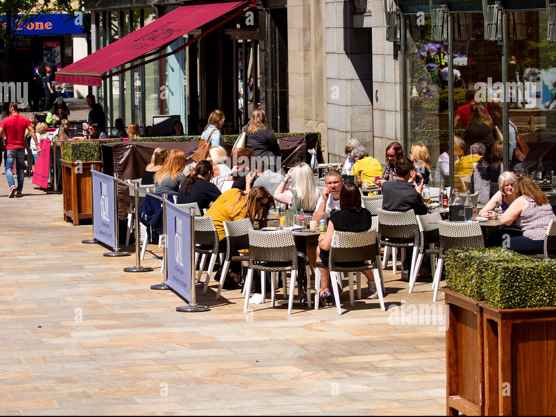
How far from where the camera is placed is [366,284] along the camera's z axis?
13.5 m

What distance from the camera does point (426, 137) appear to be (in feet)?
58.2

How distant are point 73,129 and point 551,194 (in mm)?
14823

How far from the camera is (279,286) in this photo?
13.3 metres

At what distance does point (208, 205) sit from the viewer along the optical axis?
545 inches

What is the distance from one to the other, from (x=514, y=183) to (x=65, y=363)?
5.63 metres

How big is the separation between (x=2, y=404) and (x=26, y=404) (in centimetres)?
19

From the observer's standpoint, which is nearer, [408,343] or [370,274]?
[408,343]

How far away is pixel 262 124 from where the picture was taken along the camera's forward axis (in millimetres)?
17934

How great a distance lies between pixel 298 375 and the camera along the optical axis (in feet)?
30.2

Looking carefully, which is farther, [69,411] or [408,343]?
[408,343]

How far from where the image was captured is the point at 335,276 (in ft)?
38.7

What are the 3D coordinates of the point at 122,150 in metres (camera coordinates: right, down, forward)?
(-2.65, -0.99, 18.00)

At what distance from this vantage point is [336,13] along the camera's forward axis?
2014 cm

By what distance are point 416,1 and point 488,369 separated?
11.4 metres

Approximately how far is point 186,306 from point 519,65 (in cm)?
583

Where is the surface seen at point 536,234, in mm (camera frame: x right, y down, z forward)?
(2866, 291, 11857)

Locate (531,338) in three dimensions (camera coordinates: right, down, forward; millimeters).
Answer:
(1645, 843, 6936)

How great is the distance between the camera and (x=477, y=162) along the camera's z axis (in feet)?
51.9

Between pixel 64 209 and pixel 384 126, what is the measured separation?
19.4 ft

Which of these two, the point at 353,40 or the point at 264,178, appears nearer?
the point at 264,178
